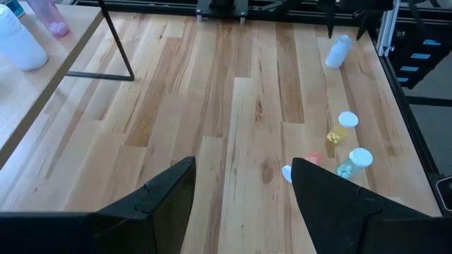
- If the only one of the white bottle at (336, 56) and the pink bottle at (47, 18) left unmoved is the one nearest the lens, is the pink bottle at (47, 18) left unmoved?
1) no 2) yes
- 2
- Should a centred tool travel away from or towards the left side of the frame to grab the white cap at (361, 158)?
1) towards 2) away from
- 2
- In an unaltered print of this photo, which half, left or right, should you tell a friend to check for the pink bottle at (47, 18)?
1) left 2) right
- 1
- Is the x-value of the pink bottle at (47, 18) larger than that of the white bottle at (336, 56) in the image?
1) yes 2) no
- 2
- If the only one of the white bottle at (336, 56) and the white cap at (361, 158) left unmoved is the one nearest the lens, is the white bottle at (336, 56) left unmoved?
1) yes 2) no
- 2
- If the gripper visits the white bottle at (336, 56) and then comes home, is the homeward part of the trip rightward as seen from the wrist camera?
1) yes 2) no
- 2
